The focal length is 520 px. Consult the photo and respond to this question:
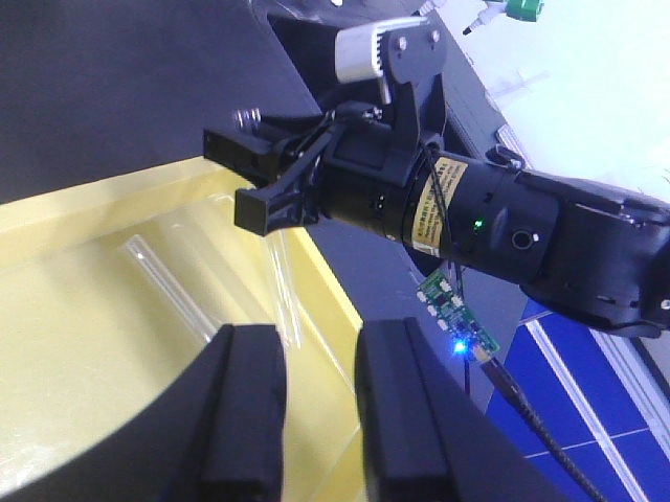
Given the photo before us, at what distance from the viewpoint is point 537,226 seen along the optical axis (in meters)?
0.250

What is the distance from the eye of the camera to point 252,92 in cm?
55.1

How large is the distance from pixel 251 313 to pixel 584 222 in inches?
9.73

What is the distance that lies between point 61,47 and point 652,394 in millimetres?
1600

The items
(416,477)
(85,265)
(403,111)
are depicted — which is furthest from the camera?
(85,265)

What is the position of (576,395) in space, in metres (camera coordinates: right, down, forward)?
(0.734, 0.488, 1.513)

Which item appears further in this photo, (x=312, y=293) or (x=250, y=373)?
(x=312, y=293)

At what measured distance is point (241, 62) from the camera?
1.850ft

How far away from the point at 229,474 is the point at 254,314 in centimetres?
33.5

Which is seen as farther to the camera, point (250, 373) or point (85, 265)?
point (85, 265)

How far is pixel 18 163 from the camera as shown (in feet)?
1.043

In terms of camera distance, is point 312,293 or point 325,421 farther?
point 312,293

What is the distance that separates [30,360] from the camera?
271 mm

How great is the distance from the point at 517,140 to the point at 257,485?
1.410 m

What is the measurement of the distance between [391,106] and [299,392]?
0.231 meters

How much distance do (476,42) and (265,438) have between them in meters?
1.500

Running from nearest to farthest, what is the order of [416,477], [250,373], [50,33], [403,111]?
[416,477] → [250,373] → [403,111] → [50,33]

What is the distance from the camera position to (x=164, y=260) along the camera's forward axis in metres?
0.361

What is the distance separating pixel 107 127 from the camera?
1.256ft

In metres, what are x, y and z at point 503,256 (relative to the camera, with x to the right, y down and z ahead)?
(0.089, 0.014, 0.258)

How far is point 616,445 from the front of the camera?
1497 mm

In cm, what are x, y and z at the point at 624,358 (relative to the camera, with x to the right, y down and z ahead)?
(81.9, 35.5, 141.8)

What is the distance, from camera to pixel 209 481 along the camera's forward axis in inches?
2.69
